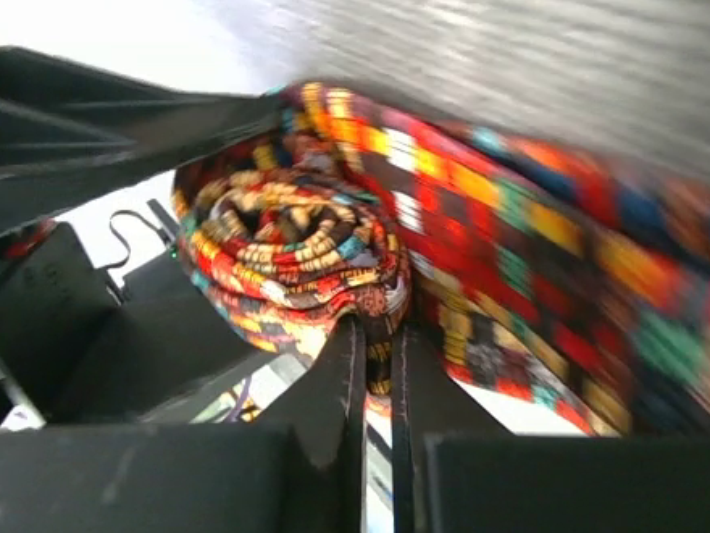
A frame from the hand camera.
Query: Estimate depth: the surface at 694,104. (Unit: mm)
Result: I'd estimate 70 millimeters.
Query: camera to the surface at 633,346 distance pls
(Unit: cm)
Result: Somewhere near 9.1 centimeters.
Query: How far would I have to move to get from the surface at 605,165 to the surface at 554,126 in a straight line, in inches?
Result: I get 0.4 inches.
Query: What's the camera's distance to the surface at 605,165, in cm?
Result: The depth is 8.7 centimeters.
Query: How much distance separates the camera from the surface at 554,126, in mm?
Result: Around 92 millimeters.
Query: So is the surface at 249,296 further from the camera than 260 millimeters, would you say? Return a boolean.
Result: false
